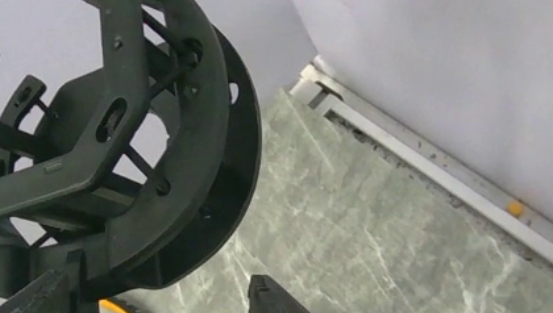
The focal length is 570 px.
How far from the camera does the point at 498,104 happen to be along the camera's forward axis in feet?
1.112

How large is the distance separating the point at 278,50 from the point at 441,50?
154 mm

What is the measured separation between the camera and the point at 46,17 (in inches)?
12.19

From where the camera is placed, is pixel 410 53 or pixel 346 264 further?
pixel 346 264

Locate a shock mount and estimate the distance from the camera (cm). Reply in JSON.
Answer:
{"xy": [86, 151], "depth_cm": 13.1}

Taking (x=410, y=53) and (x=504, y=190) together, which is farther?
(x=504, y=190)

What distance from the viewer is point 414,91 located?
1.351ft

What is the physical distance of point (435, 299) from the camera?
383mm

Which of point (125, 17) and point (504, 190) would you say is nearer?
point (125, 17)

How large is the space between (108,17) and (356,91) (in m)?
0.371

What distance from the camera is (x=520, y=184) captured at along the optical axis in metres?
0.404

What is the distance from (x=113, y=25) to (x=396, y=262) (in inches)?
12.07

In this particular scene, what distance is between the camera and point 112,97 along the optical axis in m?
0.133

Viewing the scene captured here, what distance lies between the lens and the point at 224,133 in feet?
0.468

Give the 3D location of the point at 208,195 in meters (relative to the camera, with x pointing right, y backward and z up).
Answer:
(-0.019, -0.152, -0.010)

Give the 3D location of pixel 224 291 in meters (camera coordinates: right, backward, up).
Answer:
(-0.040, -0.428, -0.103)

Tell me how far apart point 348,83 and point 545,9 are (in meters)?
0.247

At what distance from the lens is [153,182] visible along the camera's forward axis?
0.464 ft
